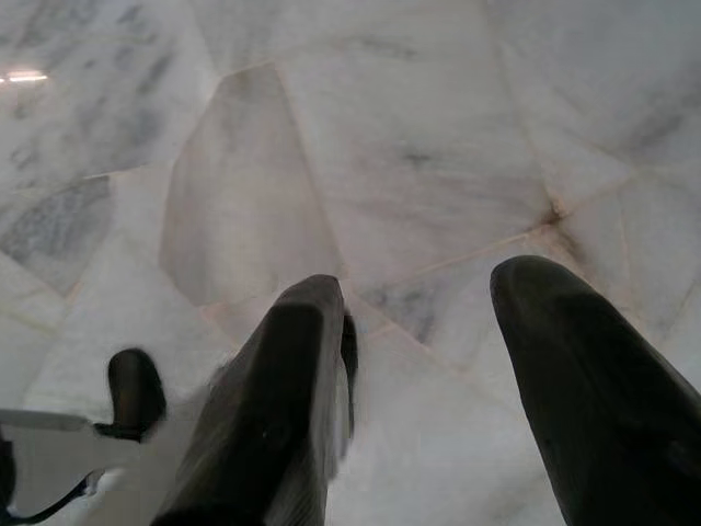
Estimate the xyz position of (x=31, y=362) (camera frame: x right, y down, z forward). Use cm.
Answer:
(-47.0, 15.3, 64.9)

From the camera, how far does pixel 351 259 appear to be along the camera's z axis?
0.65 meters

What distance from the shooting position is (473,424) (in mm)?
633

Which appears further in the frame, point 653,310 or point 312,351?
point 653,310

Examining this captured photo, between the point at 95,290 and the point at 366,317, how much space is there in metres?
0.40

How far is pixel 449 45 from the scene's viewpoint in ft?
2.15

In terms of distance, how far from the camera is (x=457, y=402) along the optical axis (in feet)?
2.08

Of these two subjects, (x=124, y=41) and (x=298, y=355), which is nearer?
(x=298, y=355)

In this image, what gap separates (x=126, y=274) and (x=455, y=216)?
0.49 metres

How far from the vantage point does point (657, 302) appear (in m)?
0.64

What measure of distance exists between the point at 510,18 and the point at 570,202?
28.7cm

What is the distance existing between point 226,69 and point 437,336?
503mm

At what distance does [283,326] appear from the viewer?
0.07 meters

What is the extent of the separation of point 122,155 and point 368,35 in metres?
0.41

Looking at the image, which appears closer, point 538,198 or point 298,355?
point 298,355

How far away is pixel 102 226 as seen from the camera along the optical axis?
2.153ft

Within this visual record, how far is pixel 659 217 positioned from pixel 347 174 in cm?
45.7

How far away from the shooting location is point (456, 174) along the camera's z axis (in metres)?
0.65

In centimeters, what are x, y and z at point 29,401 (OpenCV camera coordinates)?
(-47.1, 20.9, 64.7)

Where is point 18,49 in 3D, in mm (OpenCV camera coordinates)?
(-502, -314, 668)

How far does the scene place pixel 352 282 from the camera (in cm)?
64.3
